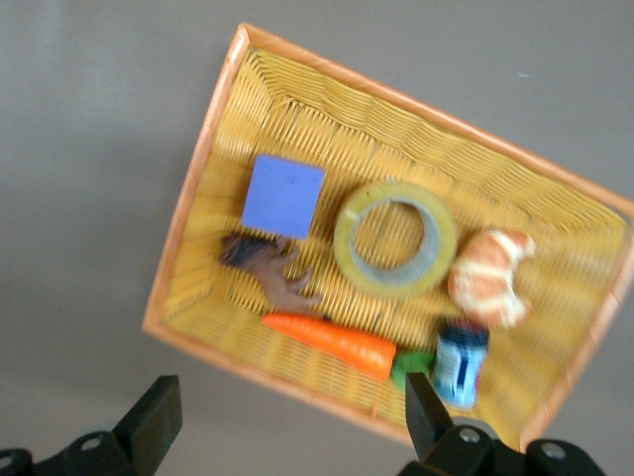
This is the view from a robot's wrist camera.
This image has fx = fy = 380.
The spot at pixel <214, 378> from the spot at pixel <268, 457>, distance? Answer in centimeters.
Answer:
11.6 centimeters
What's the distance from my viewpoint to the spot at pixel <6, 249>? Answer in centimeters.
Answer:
41.0 centimeters
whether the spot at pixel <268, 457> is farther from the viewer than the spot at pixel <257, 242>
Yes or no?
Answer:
Yes
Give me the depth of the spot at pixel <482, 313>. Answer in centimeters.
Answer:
36.4 centimeters
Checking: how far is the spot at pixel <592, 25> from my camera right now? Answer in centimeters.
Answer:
35.7 centimeters
